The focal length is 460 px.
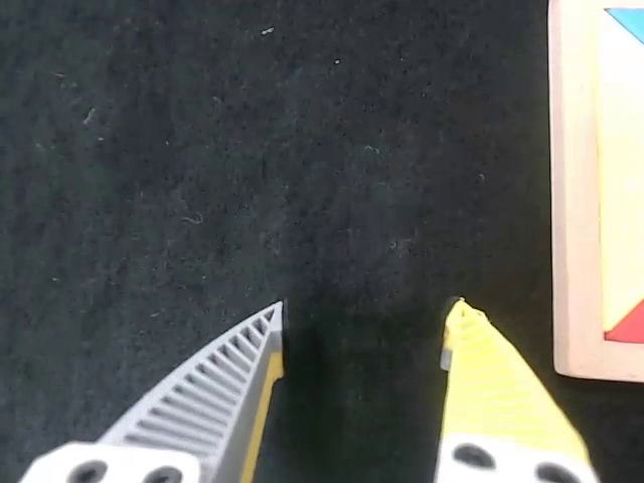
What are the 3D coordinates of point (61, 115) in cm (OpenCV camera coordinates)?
(-8.1, -3.9, 15.0)

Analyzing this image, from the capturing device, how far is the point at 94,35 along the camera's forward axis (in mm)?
152

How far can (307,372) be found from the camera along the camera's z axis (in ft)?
0.450

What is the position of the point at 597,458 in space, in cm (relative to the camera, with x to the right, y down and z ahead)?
(8.1, 6.3, 13.0)

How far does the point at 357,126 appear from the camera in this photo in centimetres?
14.5

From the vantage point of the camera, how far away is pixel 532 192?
0.140 m

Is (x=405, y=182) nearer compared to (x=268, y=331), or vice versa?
(x=268, y=331)

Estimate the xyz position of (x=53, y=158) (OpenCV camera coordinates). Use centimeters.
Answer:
(-8.3, -2.5, 14.8)

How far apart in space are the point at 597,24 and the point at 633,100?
2.7 centimetres

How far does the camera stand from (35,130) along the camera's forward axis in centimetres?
15.0

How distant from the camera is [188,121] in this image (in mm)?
148

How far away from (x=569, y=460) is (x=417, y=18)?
0.426 ft

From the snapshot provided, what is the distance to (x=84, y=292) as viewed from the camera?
0.144 meters

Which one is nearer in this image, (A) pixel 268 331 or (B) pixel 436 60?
(A) pixel 268 331

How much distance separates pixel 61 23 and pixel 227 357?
5.05 inches

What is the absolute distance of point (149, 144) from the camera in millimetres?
147

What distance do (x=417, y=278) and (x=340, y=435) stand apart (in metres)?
0.051

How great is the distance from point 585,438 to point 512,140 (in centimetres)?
8.9

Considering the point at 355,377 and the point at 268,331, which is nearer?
the point at 268,331

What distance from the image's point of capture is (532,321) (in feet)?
0.444

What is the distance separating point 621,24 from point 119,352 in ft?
0.608
